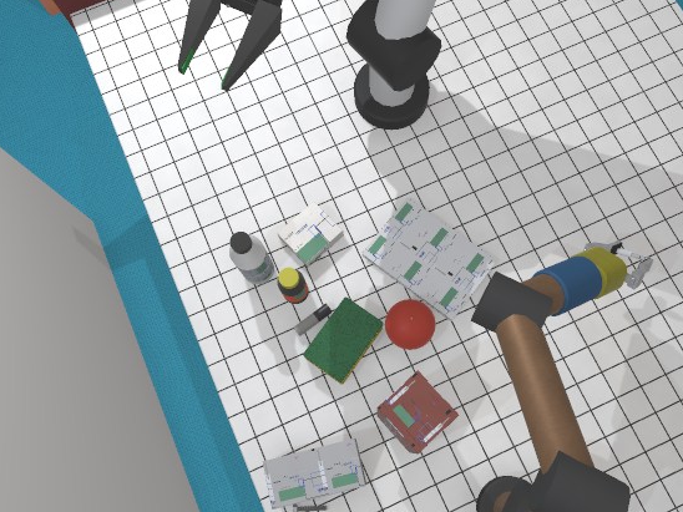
From the viewpoint of this photo, the bottle at [293, 285] is 946 millimetres away.
The depth at the spot at pixel [263, 194] is 1088 millimetres.
Between the spot at pixel [161, 368] and the box at [310, 234], the more distant from the lens is the spot at pixel [161, 368].
The camera is separated from the spot at pixel [424, 294] by 1008 millimetres.
Measured in 3D, the distance from the bottle at [293, 285] to the box at [310, 234] is 119 millimetres.
The camera is separated from the spot at pixel [466, 318] by 1006 millimetres.
Between the spot at pixel [632, 23] and the spot at pixel [454, 491], the one lying at greater depth is the spot at pixel [632, 23].
The range from the camera to the spot at pixel [286, 485] is 872 millimetres.
